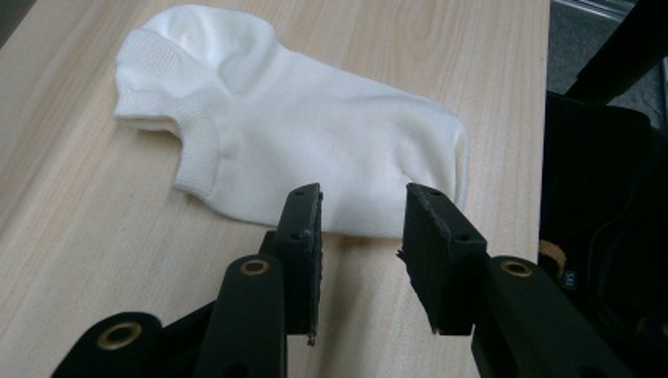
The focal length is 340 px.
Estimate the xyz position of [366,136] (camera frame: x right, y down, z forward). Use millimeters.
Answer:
(14, -23, 147)

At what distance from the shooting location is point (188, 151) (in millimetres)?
133

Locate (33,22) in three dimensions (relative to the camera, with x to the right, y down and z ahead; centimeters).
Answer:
(-13.7, -7.6, 15.6)

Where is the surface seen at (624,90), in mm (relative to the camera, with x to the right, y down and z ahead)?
(346, -118, 404)

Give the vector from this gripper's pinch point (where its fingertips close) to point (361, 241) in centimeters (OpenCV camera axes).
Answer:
(0.2, 1.4, 2.8)

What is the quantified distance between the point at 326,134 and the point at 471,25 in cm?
11.0

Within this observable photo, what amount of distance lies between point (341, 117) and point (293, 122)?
0.069 feet

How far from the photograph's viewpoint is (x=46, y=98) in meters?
0.145

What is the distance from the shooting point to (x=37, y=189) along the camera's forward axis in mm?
133

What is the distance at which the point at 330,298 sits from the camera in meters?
0.133

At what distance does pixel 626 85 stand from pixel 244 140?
46.3 centimetres

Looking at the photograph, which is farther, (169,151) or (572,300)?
(572,300)

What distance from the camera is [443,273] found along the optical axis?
7.6 cm

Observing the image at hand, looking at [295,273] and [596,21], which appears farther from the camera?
[596,21]

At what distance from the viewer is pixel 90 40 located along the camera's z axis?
156mm

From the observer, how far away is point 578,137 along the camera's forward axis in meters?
0.279

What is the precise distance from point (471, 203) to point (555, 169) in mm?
163

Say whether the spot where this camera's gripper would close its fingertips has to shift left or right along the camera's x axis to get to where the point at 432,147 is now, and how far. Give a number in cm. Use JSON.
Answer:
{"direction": "right", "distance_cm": 3.2}

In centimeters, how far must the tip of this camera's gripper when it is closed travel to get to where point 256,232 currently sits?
4.9

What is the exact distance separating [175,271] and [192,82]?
79 mm

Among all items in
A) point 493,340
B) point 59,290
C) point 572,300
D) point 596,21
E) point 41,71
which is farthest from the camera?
point 596,21

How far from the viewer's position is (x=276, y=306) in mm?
59

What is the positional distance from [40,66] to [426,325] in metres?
0.197

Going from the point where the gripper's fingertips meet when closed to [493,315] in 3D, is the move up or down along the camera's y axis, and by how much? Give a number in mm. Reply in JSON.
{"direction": "down", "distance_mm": 17}

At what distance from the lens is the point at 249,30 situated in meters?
0.156

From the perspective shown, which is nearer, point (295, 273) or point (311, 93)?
point (295, 273)

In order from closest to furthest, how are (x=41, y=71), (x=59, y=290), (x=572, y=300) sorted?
1. (x=59, y=290)
2. (x=41, y=71)
3. (x=572, y=300)
